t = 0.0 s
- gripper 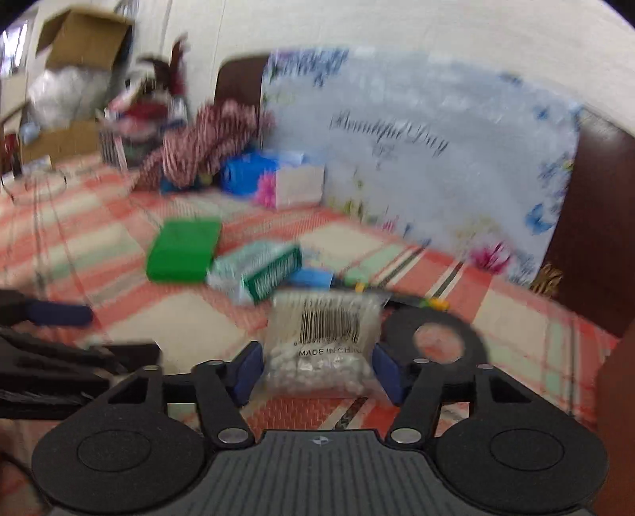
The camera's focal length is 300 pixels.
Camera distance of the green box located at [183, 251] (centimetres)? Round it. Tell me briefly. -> Maybe 23 cm.
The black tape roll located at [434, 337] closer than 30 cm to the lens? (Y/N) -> Y
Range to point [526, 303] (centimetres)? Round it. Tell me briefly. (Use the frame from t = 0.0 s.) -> Depth: 26 cm.
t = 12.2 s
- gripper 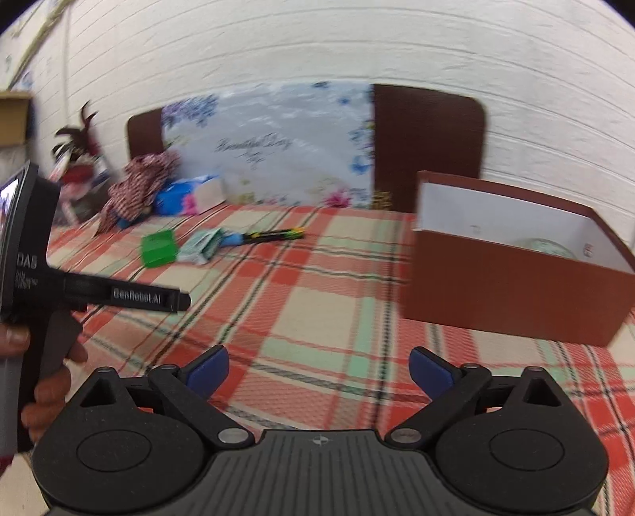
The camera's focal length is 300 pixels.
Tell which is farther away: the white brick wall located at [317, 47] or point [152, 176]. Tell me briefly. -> Point [152, 176] lies farther out.
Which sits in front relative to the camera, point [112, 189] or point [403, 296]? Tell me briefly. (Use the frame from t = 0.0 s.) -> Point [403, 296] is in front.
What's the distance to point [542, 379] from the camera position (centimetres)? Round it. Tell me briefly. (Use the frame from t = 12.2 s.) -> I'd estimate 7 cm.
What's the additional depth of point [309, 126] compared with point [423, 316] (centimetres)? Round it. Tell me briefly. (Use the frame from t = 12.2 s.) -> That's about 21 cm.
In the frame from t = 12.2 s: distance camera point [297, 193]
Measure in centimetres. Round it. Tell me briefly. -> Depth: 57 cm.
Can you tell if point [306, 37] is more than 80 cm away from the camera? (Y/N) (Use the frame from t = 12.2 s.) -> N
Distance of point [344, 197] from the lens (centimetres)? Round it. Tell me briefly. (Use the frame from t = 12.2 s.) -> About 55 cm.
